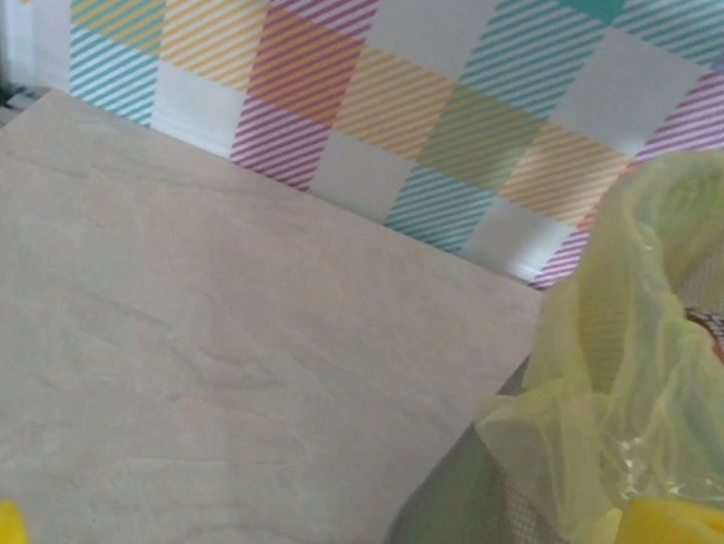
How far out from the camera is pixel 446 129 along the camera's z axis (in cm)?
56.2

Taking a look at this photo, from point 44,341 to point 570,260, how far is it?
505 mm

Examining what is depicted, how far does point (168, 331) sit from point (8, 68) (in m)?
0.35

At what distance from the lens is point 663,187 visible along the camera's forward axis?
0.749ft

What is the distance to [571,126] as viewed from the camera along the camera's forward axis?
54.5 centimetres

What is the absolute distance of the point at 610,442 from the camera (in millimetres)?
162

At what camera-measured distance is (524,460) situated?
0.684ft

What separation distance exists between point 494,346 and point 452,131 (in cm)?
20.5

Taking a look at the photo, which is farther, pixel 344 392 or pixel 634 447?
pixel 344 392

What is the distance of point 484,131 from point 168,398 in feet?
1.20

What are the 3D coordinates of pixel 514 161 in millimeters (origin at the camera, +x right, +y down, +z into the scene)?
(142, -103, 574)

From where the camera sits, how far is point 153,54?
21.66 inches

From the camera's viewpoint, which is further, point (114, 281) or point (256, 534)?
point (114, 281)

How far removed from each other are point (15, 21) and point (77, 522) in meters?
0.47

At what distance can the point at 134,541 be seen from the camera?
1.088 feet

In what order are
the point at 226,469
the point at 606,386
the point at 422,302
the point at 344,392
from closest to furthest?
the point at 606,386
the point at 226,469
the point at 344,392
the point at 422,302

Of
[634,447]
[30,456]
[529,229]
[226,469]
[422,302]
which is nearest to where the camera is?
[634,447]

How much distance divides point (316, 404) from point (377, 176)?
0.841ft

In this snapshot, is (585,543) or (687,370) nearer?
(687,370)

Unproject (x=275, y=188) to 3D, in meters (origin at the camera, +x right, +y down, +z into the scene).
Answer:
(-0.089, -0.085, 0.607)

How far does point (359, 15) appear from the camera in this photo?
19.95 inches

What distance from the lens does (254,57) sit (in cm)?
54.0

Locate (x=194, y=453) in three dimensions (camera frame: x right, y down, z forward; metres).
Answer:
(-0.113, 0.122, 0.384)
